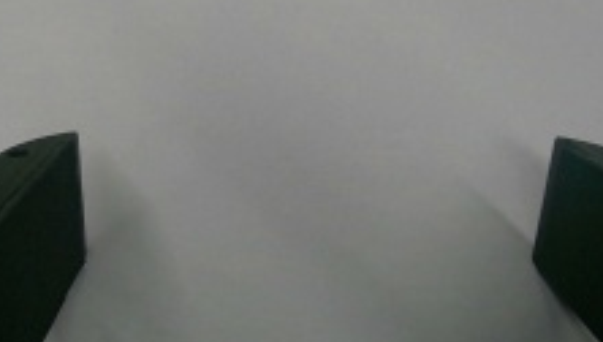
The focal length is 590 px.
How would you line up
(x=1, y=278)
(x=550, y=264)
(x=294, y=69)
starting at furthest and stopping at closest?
(x=294, y=69), (x=550, y=264), (x=1, y=278)

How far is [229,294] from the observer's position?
0.10 m

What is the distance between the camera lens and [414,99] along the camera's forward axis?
0.395ft

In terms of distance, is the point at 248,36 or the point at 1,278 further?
the point at 248,36

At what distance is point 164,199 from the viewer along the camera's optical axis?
10.8 centimetres

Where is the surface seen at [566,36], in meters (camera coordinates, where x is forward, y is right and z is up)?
(0.130, 0.057, 0.029)

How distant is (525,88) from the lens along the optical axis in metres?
0.12

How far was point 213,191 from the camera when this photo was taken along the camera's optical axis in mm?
109

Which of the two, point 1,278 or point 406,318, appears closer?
point 1,278

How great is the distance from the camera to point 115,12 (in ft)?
0.40

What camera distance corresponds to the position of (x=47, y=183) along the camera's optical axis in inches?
2.92

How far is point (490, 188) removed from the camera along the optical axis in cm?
11.4

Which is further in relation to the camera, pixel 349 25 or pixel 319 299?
pixel 349 25

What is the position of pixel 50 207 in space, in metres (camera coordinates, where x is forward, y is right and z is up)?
(0.075, -0.033, -0.005)

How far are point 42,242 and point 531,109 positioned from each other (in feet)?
0.31

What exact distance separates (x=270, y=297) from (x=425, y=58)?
0.06m

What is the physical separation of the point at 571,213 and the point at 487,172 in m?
0.03

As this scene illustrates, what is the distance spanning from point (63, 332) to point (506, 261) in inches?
3.03

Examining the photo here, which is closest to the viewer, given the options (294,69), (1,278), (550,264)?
(1,278)

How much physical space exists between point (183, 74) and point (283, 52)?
0.02 metres

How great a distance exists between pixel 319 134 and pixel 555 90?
50mm

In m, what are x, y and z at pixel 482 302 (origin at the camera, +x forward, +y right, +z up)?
(0.106, 0.030, -0.022)

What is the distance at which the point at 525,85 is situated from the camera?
124 millimetres
